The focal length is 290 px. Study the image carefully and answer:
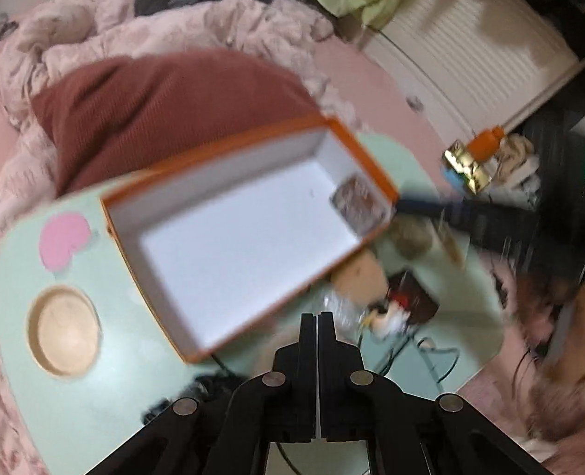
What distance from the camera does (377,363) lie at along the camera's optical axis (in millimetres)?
246

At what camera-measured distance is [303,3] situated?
79.3 centimetres

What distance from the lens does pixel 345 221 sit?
299 mm

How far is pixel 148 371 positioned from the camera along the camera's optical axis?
0.611 ft

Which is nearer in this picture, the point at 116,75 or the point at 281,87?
the point at 116,75

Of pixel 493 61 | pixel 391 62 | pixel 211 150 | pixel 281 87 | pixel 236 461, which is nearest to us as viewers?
pixel 236 461

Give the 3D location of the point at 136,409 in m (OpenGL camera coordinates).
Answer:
(-0.124, -0.130, -0.169)

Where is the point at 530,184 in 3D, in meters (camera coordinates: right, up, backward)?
(0.732, 0.175, -0.652)

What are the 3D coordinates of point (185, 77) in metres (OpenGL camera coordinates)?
(-0.122, 0.179, -0.269)

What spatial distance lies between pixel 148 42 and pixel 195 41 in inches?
3.34

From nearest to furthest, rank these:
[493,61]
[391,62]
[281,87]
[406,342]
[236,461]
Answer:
[236,461]
[406,342]
[281,87]
[493,61]
[391,62]

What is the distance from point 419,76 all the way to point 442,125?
19.4 centimetres

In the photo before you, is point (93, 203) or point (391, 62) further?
point (391, 62)

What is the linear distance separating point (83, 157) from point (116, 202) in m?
0.100

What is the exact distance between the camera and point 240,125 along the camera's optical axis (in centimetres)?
28.3

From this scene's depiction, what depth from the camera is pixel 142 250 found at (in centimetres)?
22.3

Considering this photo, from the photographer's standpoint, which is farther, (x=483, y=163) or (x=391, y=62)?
(x=391, y=62)

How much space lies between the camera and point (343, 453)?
0.197m

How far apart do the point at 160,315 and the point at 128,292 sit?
0.035m

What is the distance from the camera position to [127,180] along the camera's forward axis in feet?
0.808

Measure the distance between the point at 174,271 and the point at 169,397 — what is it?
0.104m

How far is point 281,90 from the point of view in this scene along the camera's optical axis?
32.9cm

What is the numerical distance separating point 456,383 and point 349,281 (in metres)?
0.185
